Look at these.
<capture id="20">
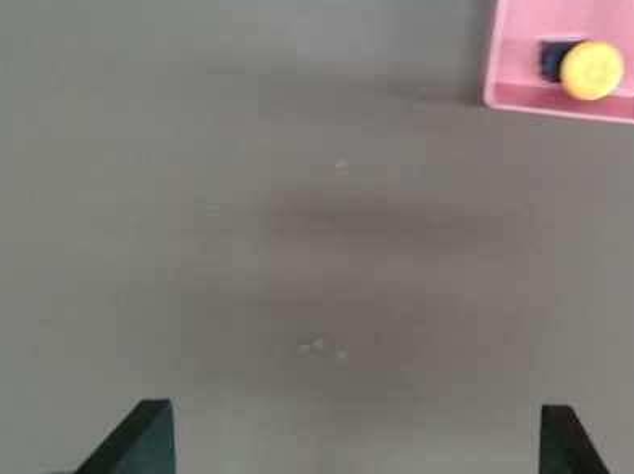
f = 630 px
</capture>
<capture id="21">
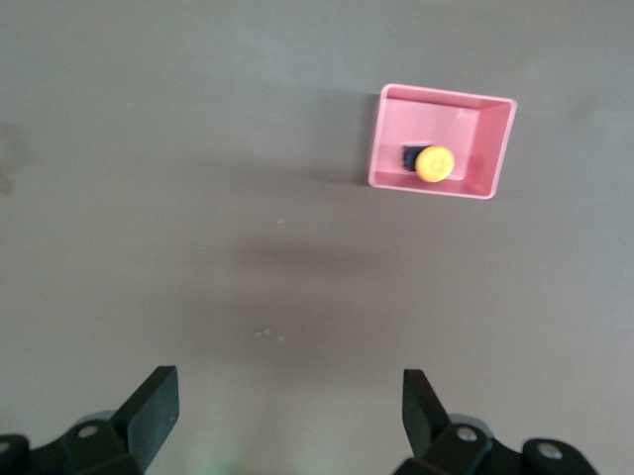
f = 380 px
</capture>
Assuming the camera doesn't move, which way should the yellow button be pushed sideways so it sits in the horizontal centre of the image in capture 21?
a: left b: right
a
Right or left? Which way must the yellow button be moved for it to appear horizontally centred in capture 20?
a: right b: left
b
